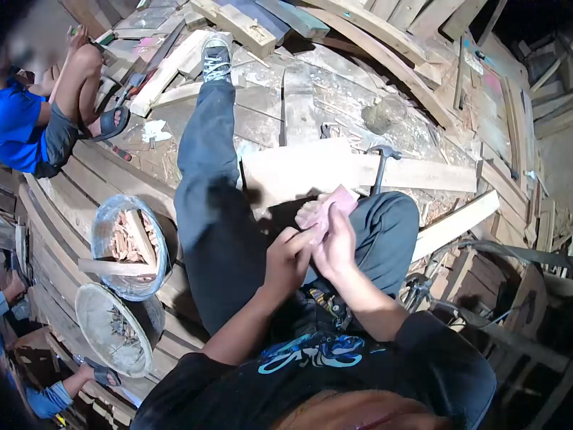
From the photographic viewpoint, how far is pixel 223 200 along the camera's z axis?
1.266ft

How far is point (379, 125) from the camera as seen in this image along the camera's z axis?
0.69m

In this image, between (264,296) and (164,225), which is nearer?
(264,296)

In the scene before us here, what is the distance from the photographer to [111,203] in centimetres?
38.8

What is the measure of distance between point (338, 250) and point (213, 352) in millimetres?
291

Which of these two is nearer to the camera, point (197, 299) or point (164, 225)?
point (197, 299)

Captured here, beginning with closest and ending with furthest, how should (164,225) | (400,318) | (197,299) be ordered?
(400,318) < (197,299) < (164,225)

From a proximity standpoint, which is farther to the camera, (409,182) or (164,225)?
(409,182)

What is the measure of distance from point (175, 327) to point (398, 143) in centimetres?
101.9

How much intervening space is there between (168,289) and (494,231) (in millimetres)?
1345

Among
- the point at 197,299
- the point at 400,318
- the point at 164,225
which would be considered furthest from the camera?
the point at 164,225

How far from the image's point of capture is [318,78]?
0.71 m

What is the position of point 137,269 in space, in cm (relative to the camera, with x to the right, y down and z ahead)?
(-35.4, 12.8, 42.1)

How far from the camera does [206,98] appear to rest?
1.709 feet

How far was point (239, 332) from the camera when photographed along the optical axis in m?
0.33

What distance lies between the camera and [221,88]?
545 mm

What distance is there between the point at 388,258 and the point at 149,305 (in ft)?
2.10

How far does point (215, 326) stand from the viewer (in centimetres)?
42.6

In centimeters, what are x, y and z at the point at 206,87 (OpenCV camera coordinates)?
(-24.4, -37.8, 54.1)

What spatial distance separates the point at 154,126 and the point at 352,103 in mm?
754

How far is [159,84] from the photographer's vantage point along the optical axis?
63.8 cm

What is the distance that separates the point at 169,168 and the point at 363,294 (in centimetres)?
71.1

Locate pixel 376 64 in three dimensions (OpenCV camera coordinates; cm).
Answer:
(36.9, -63.4, 70.5)
